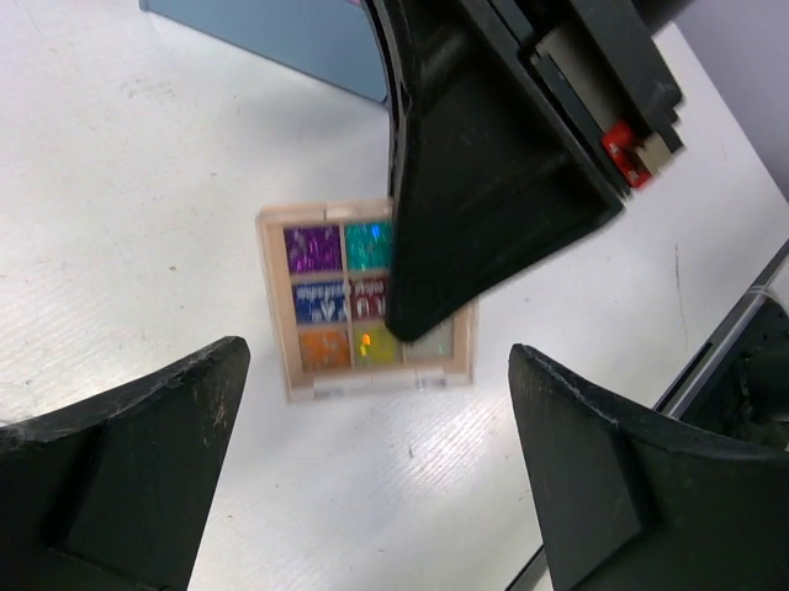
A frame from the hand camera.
Question: Can you tell me the distance from the gripper's fingers to the small multicoloured palette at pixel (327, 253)?
Answer: The gap is 3.6 centimeters.

